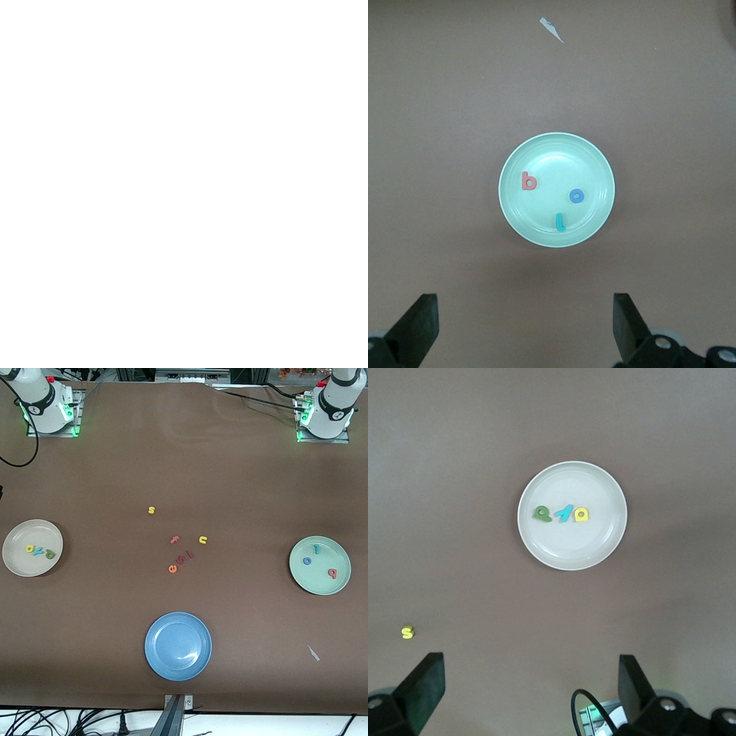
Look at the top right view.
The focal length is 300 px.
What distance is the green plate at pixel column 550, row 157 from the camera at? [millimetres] That's 520 mm.
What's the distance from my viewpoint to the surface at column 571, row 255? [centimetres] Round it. Roughly 54 cm.
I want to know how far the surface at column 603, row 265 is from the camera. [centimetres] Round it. I'd say 55 cm.
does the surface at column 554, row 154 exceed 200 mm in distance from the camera yep
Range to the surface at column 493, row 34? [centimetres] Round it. 50 cm, roughly.
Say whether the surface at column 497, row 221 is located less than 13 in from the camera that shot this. nope
